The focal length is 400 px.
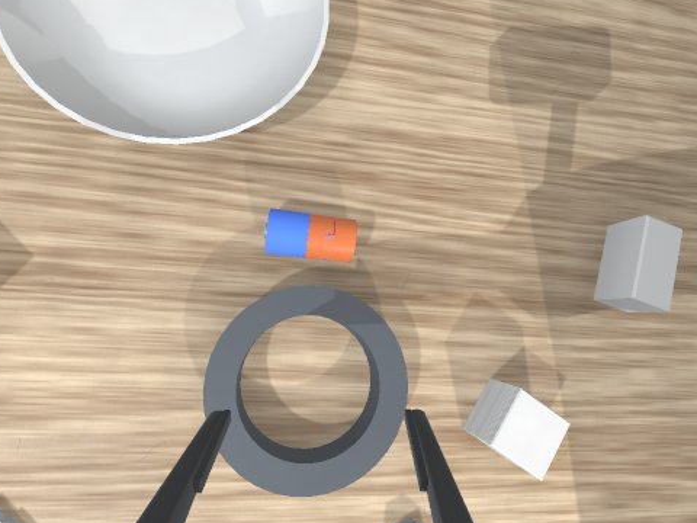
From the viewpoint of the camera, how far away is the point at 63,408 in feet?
0.70

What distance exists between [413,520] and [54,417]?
205mm

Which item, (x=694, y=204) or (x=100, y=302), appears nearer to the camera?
(x=100, y=302)

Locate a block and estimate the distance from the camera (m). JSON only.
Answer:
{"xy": [517, 426], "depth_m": 0.215}

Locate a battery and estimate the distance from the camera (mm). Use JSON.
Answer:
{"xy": [310, 236], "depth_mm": 220}

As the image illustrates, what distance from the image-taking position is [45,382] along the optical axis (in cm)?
21.2

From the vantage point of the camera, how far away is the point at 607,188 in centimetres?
28.6

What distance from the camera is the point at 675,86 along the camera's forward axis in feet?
1.01

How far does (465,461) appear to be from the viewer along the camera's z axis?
0.24 m

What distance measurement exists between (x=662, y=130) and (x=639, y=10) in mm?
99

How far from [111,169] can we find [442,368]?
0.23 m

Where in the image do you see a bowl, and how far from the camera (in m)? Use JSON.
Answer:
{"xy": [163, 51], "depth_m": 0.243}

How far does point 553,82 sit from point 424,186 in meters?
0.13

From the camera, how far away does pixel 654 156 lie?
0.972 feet

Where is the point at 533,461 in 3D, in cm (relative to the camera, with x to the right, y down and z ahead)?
(9.9, 10.7, 21.3)

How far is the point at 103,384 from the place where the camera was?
217 mm

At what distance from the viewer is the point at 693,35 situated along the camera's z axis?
31.8cm

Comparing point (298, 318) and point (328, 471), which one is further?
point (298, 318)

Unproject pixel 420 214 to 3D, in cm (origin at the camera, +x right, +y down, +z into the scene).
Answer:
(4.7, -3.1, 26.0)
